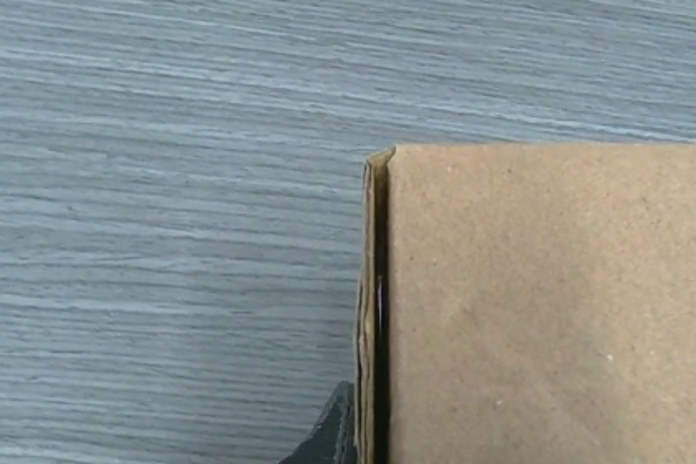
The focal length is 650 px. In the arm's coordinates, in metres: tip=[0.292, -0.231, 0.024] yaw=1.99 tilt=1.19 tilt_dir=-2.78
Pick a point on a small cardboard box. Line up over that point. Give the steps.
Small cardboard box: pixel (592, 317)
Where the gripper would land: (382, 407)
Gap right in the picture ≈ 0.015 m
Gap up in the picture ≈ -0.005 m (measured in the arm's xy plane; from this camera angle, the point appears above the landing spot)
Picture right, in the arm's axes = (cos(yaw), sin(yaw)) = (cos(1.99), sin(1.99)) = (-0.407, 0.913)
Picture up, in the arm's axes = (-sin(yaw), cos(yaw)) = (-0.913, -0.407)
Move = gap right × picture right + gap up × picture up = 0.015 × (-0.407, 0.913) + (-0.005) × (-0.913, -0.407) = (-0.002, 0.016) m
New position = tip + move = (0.292, -0.231) + (-0.002, 0.016) = (0.290, -0.215) m
Length of the move = √((-0.002)² + 0.016²) = 0.016 m
Lined up before moving (within 0.02 m)? 0.016 < 0.02, so yes
